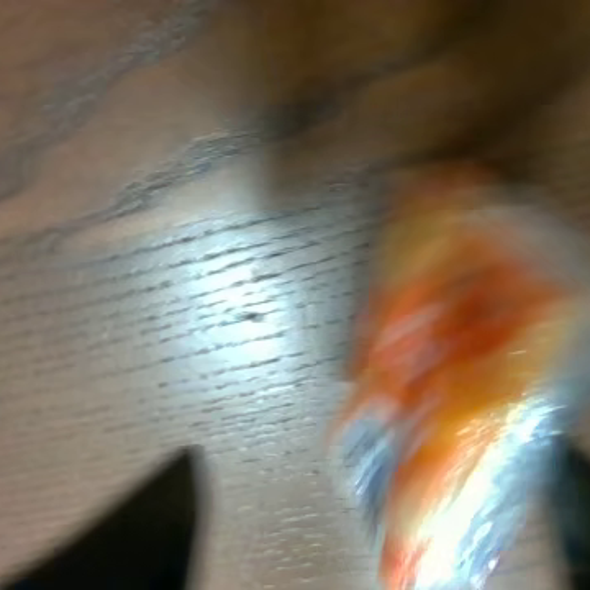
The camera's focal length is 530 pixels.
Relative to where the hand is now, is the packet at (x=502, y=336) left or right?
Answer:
Right.
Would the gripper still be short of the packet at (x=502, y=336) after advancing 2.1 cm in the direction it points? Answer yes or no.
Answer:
No.
